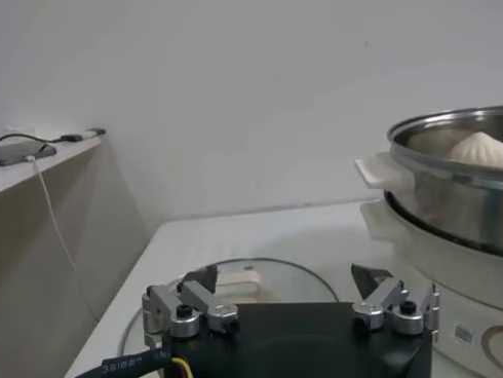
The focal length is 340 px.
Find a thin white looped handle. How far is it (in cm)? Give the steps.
Pixel: (384, 175)
Edge pixels: (364, 180), (405, 168)
Size in the image = sqrt((405 - 364)^2 + (180 - 168)^2) = 43 px
Real size ≈ 4.2 cm
Depth = focal length * real size / size in the image = 340 * 4.2 / 43 = 33.2 cm
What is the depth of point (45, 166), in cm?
53.3
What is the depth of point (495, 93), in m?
0.67
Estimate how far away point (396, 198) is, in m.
0.37
